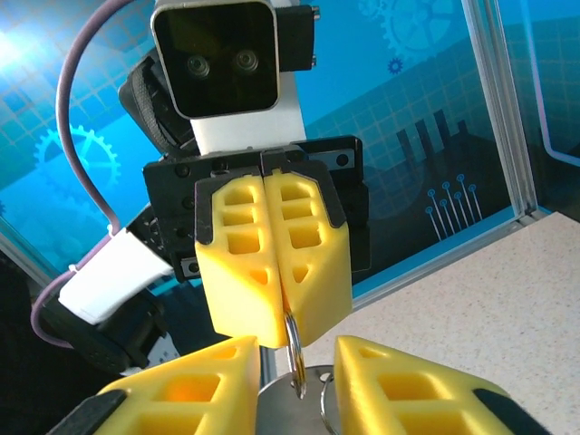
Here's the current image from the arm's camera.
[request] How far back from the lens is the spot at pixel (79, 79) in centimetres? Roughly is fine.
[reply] 63cm
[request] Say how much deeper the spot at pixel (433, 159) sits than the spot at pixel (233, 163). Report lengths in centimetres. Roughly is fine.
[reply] 62cm
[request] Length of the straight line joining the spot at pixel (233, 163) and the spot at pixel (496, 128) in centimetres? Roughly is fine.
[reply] 77cm
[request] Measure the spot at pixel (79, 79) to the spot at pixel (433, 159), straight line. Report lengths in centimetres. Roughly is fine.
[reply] 72cm
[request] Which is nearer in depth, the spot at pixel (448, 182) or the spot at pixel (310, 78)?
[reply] the spot at pixel (310, 78)
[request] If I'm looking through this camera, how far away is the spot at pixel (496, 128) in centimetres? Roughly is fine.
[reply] 76cm
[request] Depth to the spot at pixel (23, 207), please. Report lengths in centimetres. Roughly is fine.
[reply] 71cm
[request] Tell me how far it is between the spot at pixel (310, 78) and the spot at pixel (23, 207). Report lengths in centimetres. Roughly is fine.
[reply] 63cm
